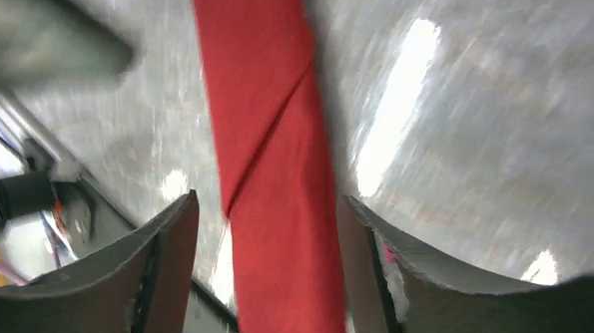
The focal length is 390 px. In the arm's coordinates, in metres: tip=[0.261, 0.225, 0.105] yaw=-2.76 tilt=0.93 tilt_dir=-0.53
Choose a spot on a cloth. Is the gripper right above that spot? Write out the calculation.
Cloth: pixel (256, 33)
Going straight down, the gripper lands at: (376, 161)
Offset right in the picture ~ -0.071 m
Offset up in the picture ~ 0.074 m
Picture right, in the arm's axes = (cos(yaw), sin(yaw)) = (cos(-2.76), sin(-2.76)) = (-0.928, -0.372)
Picture up, in the arm's axes = (-sin(yaw), cos(yaw)) = (0.372, -0.928)
Move = offset right * picture right + offset up * picture up = -0.071 * (-0.928, -0.372) + 0.074 * (0.372, -0.928) = (0.093, -0.042) m
Goal = tip + move = (0.261, 0.225) + (0.093, -0.042) = (0.354, 0.183) m
Distance to move = sqrt(0.093**2 + (-0.042)**2) = 0.102 m
Lined up (within 0.02 m)? 0.102 >= 0.02, so no
